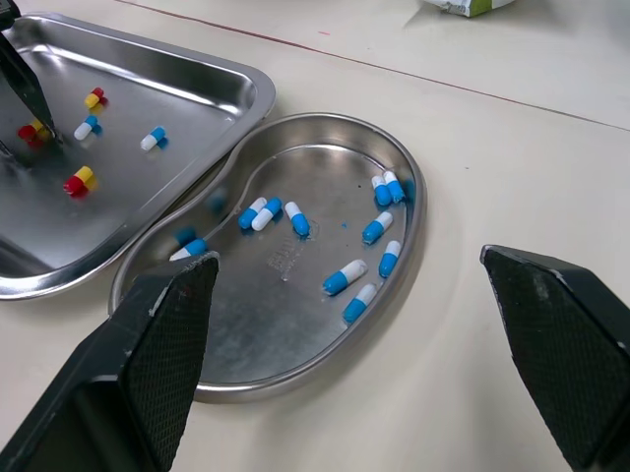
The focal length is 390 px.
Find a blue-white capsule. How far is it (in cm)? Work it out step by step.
Position in the image: (375, 230)
Edges: (363, 241), (390, 214)
Apparent size = sqrt((390 - 363)**2 + (241 - 214)**2) = 38 px
Physical size ~ 2.1 cm
Distance from the camera = focal length * physical size / apparent size = 390 * 2.1 / 38 = 21.6 cm
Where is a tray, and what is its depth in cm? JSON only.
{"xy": [277, 328], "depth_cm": 17.3}
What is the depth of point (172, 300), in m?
0.072
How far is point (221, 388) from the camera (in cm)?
13.7
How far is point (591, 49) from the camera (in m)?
0.310
